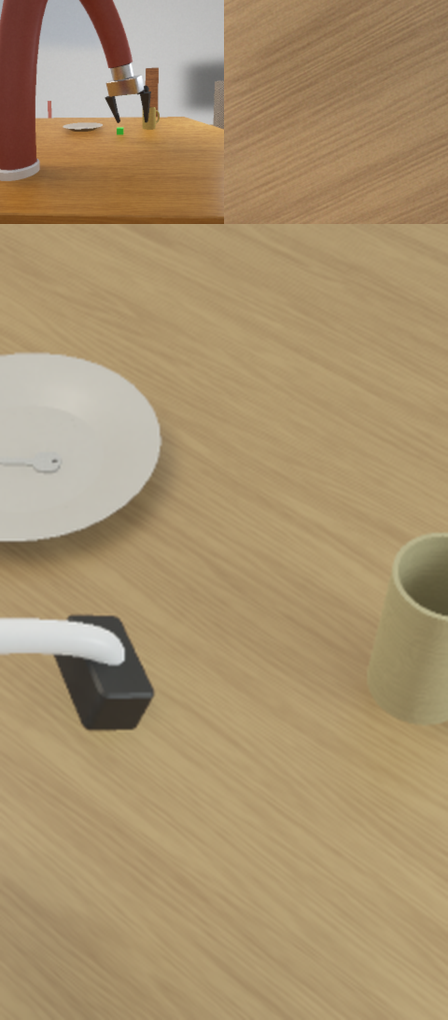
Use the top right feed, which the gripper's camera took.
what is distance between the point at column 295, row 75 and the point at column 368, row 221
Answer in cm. 9.0 cm
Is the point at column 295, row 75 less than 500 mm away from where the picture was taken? yep
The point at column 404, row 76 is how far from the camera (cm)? 19.1 cm
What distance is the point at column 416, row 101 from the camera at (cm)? 19.7 cm
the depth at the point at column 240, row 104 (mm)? 189 mm
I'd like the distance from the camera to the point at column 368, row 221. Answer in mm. 225 mm
